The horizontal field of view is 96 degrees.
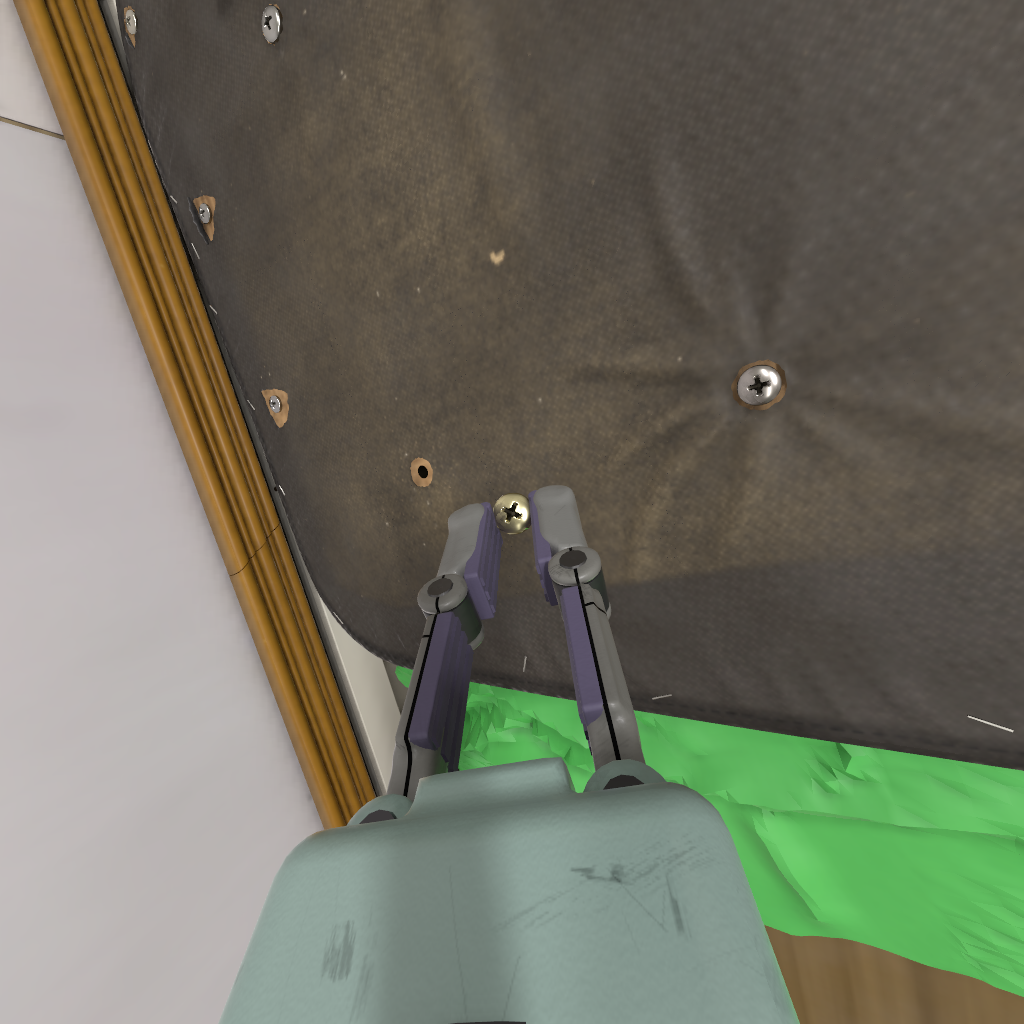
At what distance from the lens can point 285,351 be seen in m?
0.263

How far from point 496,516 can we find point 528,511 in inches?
0.40

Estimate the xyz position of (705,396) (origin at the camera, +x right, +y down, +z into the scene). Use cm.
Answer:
(6.6, -3.9, 15.7)

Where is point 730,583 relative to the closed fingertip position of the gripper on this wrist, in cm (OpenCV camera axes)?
(8.0, 1.7, 4.2)

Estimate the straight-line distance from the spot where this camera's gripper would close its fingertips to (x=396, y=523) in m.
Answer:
0.141

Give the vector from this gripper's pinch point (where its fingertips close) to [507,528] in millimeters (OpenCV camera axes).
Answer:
(-2, -5, 10)

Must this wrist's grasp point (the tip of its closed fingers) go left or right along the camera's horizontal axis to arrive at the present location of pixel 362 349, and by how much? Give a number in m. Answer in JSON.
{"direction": "left", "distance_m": 0.076}

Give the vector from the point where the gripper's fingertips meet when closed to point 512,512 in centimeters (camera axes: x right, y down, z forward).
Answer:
(-0.1, -1.0, 1.3)

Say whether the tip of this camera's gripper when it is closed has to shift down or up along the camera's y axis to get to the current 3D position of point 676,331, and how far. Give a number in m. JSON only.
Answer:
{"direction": "up", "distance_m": 0.071}

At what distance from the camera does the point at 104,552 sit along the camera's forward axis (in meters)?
0.321

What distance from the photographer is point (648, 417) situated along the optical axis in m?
0.169

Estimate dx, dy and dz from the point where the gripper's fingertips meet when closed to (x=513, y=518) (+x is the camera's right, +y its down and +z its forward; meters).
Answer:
(0.000, -0.008, 0.010)

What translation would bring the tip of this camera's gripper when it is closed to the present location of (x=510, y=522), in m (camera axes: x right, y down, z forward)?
(-0.001, -0.007, 0.010)

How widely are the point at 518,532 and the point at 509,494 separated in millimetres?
12

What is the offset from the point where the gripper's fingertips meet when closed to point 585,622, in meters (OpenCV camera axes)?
(0.013, 0.011, -0.042)

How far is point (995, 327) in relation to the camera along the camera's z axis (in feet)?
0.391

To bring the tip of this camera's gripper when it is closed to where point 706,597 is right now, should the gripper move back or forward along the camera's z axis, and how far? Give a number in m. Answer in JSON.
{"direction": "forward", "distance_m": 0.048}

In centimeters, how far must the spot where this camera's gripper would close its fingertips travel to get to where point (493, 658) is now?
13.3

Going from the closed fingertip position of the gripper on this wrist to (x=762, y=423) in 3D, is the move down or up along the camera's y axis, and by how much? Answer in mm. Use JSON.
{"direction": "up", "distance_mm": 39}

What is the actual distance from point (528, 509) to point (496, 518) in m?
0.010
